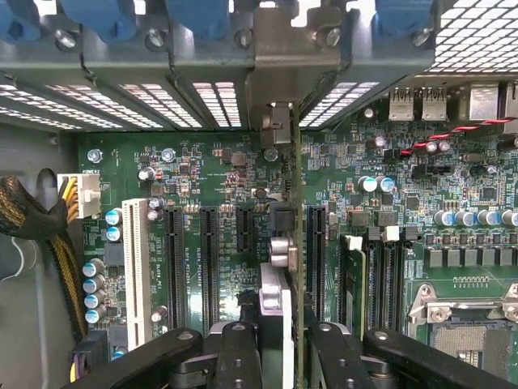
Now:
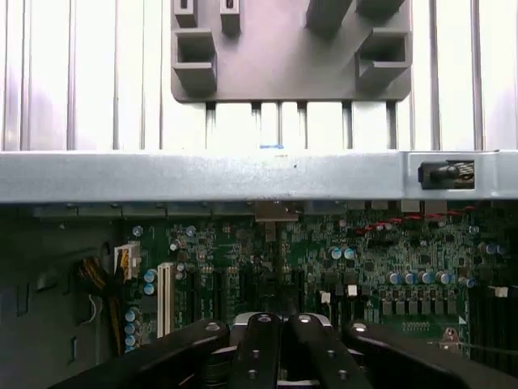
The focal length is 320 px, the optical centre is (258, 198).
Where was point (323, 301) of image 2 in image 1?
[351, 247]
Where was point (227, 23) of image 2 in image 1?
out of view
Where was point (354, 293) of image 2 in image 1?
[395, 237]
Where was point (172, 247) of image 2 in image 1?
[142, 175]
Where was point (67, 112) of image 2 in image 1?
out of view
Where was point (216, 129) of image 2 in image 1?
hidden
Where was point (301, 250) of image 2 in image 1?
[320, 180]
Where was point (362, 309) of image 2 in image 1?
[401, 260]
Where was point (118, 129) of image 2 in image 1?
hidden
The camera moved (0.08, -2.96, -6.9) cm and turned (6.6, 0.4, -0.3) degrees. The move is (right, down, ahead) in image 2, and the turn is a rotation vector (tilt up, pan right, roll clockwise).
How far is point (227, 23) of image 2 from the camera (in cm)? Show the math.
Match in image 1: out of view, so can't triangulate
Depth by eye ~ 27.1 cm
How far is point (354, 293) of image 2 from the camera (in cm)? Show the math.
Match in image 1: (395, 237)
Lens distortion: small
With the camera's turn undone = (395, 237) rotated by (-6.6, -0.4, 0.3) degrees = (395, 276)
Disparity in x = 395 - 354 = 41 px
Pixels from centre = 395 - 258 = 137 px
Depth = (focal length * move right - pixels from centre * move ahead) / disparity = (320 * 0.08 - 137 * (-6.9)) / 41 = (25.6 - (-945.3)) / 41 = 970.9 / 41 = 23.7 cm
